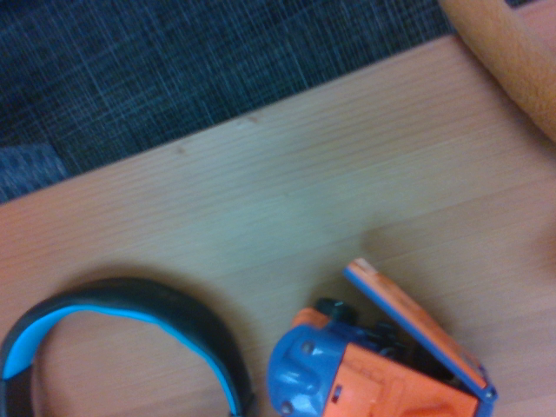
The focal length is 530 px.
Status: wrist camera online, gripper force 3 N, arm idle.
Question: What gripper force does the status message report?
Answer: 3 N

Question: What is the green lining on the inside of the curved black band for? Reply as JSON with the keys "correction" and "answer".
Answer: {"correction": "The lining is bright blue, not green.", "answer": "It looks like padding, though its purpose can't be confirmed from the photo."}

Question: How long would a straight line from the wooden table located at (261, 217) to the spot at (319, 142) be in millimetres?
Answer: ~40 millimeters.

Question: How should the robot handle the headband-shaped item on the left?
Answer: Grip the band gently, without bending it

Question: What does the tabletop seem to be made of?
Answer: Light wood or wood laminate

